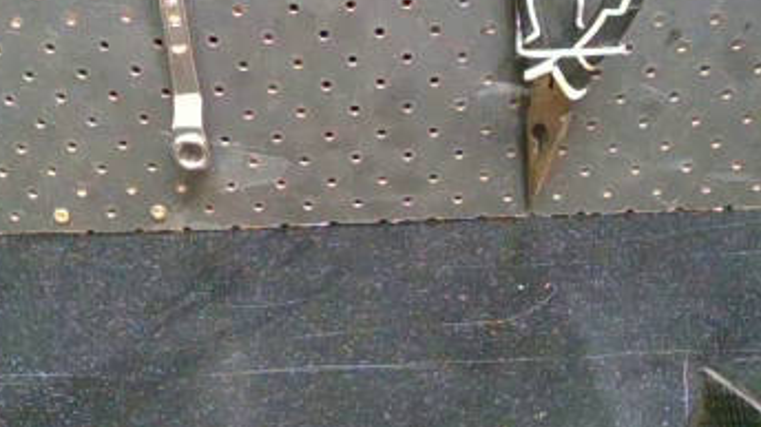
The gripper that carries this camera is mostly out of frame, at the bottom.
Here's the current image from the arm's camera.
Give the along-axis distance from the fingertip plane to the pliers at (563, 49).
0.229 m
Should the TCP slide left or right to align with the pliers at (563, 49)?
Right
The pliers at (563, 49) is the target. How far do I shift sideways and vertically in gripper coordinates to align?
Right by 0.087 m, then down by 0.023 m
